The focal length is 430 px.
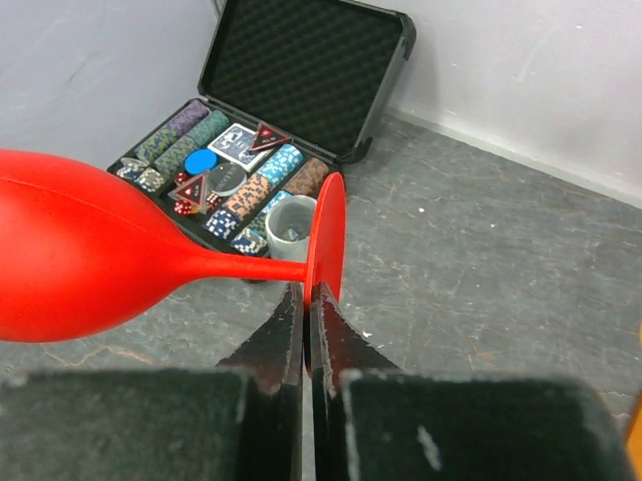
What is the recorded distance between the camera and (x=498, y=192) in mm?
627

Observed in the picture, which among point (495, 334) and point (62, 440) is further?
point (495, 334)

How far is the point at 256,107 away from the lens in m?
0.70

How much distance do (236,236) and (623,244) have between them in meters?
0.50

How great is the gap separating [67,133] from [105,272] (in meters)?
0.69

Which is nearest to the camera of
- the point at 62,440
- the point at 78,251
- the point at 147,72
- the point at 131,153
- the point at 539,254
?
the point at 62,440

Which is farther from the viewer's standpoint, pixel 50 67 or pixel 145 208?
pixel 50 67

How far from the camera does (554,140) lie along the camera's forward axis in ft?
2.05

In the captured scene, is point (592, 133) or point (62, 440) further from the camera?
point (592, 133)

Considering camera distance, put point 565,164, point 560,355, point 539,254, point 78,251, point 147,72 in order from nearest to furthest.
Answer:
point 78,251, point 560,355, point 539,254, point 565,164, point 147,72

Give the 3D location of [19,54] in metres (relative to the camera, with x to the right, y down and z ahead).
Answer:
(-0.428, -0.264, 0.603)

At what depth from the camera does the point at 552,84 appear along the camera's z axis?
0.57 meters

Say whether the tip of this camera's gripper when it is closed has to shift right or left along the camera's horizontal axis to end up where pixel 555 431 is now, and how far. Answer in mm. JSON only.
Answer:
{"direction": "right", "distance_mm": 21}

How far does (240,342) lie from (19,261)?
428 mm

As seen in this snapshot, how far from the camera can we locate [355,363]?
0.264 feet

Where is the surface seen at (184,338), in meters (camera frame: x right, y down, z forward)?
(-0.180, 0.129, 0.565)

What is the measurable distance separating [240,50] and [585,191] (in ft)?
1.88

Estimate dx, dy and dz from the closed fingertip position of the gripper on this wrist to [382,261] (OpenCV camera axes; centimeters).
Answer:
(8.8, 1.1, 44.0)

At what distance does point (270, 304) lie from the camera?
1.888ft

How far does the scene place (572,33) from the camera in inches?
20.11

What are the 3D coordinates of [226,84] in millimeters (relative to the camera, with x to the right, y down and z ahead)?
(-161, -265, 732)

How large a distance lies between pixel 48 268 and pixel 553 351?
51.8 cm

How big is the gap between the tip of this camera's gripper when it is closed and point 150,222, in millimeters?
65

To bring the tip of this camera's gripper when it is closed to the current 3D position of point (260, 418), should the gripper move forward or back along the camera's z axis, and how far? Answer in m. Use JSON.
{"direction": "back", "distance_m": 0.109}

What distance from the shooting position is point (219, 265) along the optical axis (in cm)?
15.9

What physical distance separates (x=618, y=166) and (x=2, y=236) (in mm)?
690

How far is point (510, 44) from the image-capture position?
1.854ft
